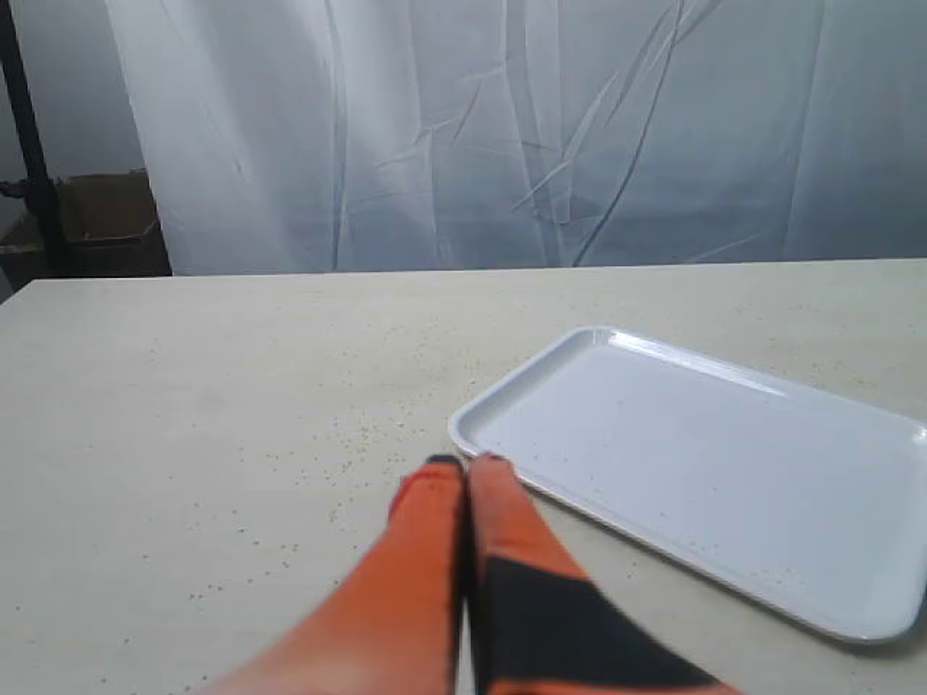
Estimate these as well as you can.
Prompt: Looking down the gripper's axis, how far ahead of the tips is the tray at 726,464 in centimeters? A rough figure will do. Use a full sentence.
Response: The forward offset of the tray at 726,464 from the gripper's fingertips along the approach axis is 26 centimeters.

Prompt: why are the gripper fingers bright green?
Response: they aren't green, they're orange-red with some black.

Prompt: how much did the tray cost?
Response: i can't tell what it cost from a photo.

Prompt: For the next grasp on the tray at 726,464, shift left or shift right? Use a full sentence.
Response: To grasp the tray at 726,464, the jaws have to slide right.

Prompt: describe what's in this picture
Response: orange and black gripper fingers reach over a pale, speckled tabletop with a shallow whitish tray on the right, and a translucent plastic sheet hangs behind the table.

